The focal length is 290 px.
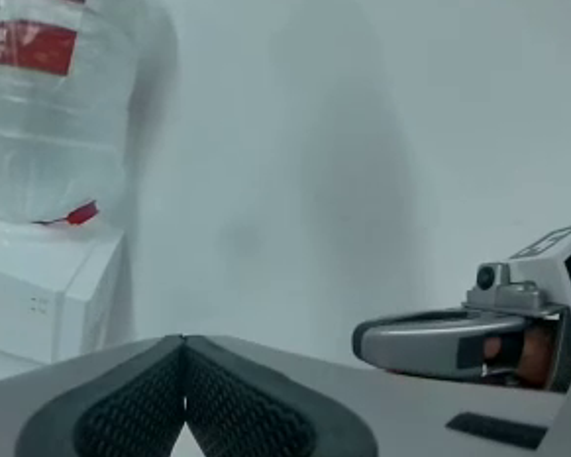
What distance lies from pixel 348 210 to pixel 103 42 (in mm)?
567

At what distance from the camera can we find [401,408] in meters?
0.063

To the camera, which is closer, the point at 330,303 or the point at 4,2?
the point at 4,2

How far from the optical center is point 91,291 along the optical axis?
0.270 meters

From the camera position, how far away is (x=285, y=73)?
552 mm

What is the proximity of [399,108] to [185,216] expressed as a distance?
0.532 meters

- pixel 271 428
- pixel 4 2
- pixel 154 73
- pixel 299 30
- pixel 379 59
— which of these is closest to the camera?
pixel 271 428

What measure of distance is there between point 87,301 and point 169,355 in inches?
9.16

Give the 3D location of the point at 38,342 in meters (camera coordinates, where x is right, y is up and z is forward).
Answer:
(-0.253, -0.136, 0.237)

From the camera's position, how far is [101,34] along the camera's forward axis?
0.824 ft

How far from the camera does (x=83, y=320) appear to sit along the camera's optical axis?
256 mm

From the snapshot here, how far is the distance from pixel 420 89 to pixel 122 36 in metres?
0.661

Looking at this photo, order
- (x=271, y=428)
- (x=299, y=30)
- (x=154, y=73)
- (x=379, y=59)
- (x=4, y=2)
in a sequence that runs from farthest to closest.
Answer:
(x=379, y=59) → (x=299, y=30) → (x=154, y=73) → (x=4, y=2) → (x=271, y=428)

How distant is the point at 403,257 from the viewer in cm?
76.7

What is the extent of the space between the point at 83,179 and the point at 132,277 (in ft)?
0.932

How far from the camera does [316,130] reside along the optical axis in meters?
0.603

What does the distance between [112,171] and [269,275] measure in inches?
15.51

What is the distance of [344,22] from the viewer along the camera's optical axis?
572 millimetres

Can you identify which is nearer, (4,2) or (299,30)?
(4,2)

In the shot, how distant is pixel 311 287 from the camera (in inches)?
27.13

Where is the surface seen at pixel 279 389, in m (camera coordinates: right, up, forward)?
(0.000, -0.040, 0.071)

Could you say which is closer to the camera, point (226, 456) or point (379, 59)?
point (226, 456)

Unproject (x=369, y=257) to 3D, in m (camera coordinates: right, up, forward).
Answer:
(0.198, -0.069, 0.727)
